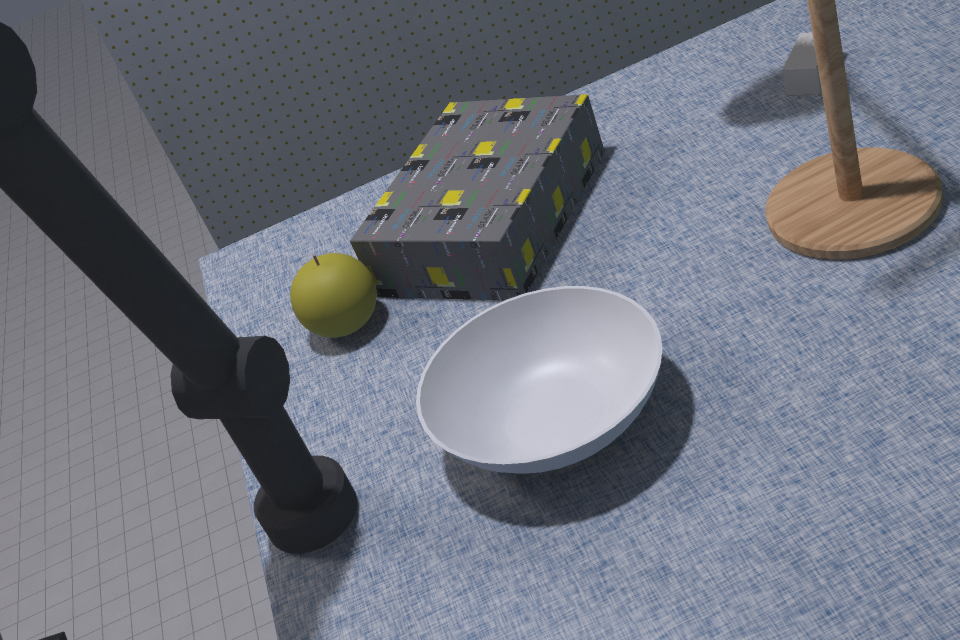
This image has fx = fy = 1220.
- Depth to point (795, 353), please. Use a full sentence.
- Measured from the camera, point (795, 353) is 89.1 centimeters away.
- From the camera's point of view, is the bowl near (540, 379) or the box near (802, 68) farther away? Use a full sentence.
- Between the box near (802, 68) and the bowl near (540, 379), the one lying at greater depth is the box.
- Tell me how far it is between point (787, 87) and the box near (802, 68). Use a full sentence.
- The distance separating point (787, 87) and the box near (802, 68) is roughly 2.6 centimeters.
